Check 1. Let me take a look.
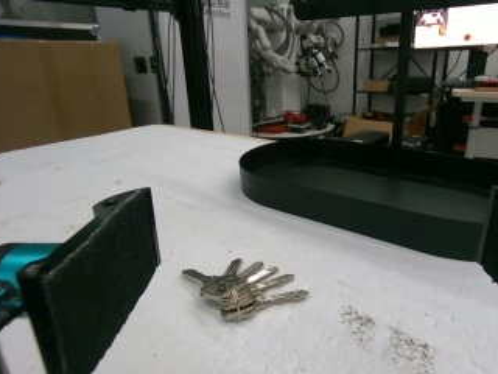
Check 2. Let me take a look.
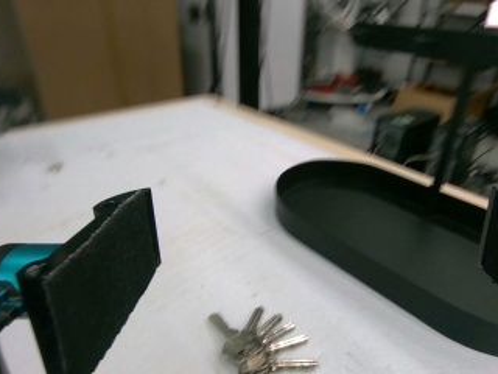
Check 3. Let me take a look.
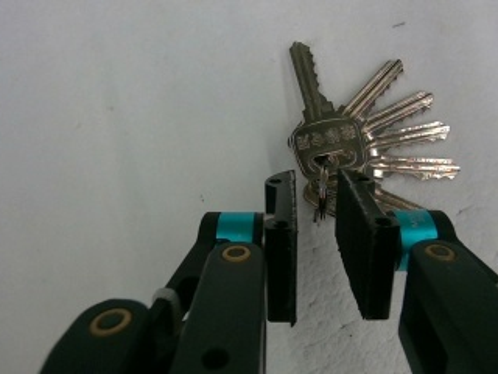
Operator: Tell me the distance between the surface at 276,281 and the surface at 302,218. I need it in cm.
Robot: 4.9cm
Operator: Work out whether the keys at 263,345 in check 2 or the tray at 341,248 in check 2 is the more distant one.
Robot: the tray
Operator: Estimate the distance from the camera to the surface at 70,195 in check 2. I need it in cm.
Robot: 41.6cm
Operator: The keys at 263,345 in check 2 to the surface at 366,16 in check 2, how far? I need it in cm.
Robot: 292.0cm
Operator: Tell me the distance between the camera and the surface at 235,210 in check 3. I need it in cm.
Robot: 12.8cm
